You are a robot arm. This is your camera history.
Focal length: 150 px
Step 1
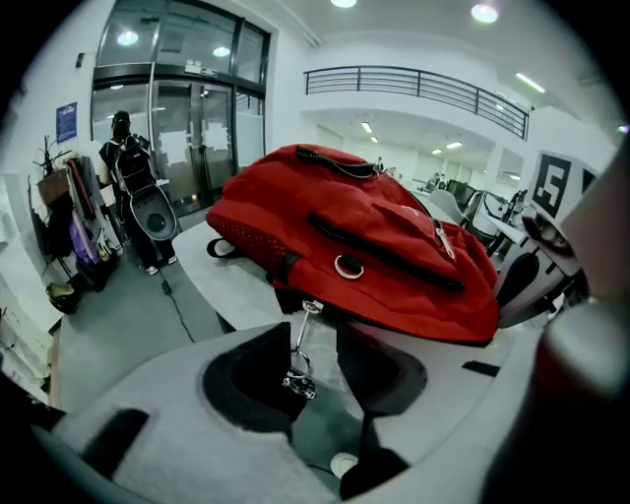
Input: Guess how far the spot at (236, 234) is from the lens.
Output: Roughly 15.7 centimeters.
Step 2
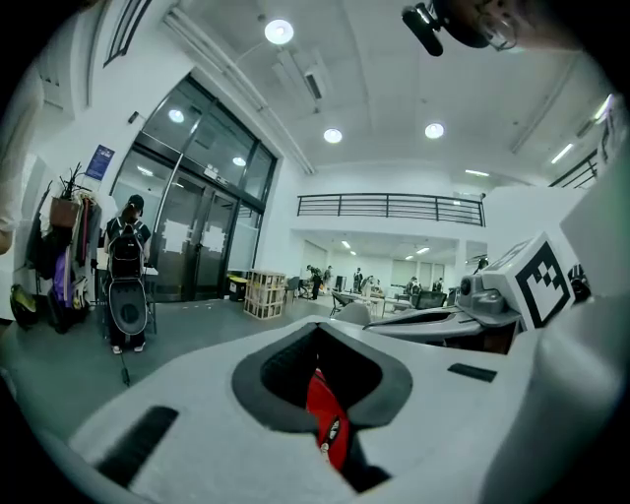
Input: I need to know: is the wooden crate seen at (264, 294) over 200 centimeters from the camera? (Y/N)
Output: Y.
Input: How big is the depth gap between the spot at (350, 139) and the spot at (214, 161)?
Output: Roughly 117.9 centimeters.
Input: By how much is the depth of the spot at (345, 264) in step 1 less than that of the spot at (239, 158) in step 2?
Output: 291.6 centimeters.
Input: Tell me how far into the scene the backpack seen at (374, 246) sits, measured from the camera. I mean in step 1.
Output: Roughly 14.2 centimeters.
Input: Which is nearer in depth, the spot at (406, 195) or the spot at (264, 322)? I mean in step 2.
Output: The spot at (264, 322).
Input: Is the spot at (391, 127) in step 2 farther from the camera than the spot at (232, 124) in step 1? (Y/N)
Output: Y.
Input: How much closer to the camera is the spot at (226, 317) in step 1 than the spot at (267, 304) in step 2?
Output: 245.3 centimeters.
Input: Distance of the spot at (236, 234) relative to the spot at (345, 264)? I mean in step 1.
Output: Roughly 12.6 centimeters.
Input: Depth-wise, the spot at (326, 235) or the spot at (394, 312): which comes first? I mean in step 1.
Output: The spot at (394, 312).
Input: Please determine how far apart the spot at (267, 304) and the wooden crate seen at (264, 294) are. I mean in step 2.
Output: Roughly 24.6 centimeters.
